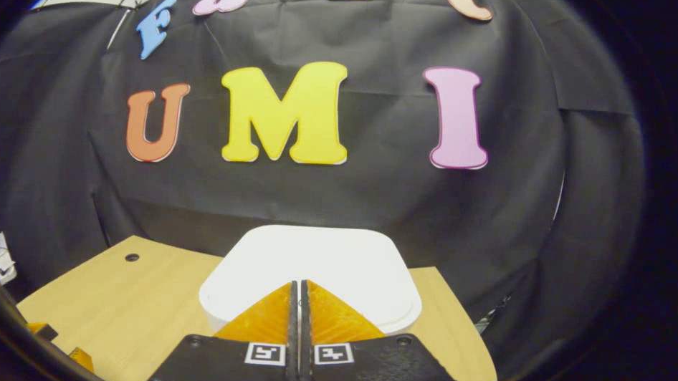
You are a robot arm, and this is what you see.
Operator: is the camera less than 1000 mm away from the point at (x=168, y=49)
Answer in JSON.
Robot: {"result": true}
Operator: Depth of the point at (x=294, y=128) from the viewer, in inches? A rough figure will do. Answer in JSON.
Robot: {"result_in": 21}
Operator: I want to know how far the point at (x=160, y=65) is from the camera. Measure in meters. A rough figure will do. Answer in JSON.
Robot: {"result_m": 0.49}
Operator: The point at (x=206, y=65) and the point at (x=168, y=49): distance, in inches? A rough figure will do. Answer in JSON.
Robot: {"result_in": 9}
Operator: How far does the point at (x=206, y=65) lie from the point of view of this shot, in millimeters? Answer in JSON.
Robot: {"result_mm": 500}
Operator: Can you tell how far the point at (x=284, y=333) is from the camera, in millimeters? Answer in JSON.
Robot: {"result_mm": 86}
